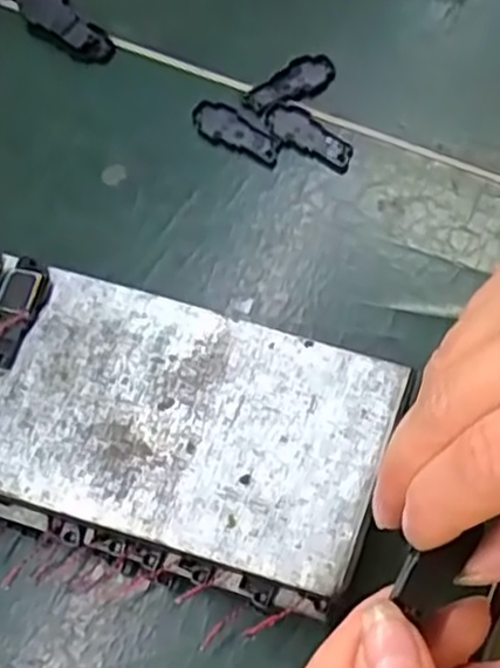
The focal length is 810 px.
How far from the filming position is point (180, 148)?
1.132 feet

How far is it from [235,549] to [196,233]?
0.436ft

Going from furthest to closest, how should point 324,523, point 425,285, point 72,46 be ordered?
point 72,46 > point 425,285 > point 324,523

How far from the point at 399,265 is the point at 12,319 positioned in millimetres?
139

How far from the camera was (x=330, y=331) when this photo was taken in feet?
0.990

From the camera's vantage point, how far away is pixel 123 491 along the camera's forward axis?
25.5 centimetres

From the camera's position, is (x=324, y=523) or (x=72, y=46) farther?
(x=72, y=46)

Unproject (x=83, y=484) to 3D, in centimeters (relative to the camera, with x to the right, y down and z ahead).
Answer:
(-5.1, 4.8, 25.7)

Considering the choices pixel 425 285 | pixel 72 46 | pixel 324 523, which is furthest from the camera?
pixel 72 46

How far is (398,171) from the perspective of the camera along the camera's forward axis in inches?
12.81

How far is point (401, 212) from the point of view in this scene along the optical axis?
1.045ft

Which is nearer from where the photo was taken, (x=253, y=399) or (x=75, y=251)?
(x=253, y=399)

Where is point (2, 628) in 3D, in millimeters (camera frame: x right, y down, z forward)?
(-82, 98, 269)

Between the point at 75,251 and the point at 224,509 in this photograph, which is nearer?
the point at 224,509

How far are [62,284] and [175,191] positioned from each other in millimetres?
69

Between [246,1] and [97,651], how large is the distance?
0.900ft

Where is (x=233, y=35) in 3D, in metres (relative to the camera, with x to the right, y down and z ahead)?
(-0.005, -0.123, 0.370)

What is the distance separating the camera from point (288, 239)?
1.053ft

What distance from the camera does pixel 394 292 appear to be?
305 mm

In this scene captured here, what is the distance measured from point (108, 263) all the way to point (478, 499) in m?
0.196

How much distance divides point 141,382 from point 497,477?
13.7 centimetres

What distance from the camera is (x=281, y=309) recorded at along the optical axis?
1.013 ft

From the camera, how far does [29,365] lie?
0.279m
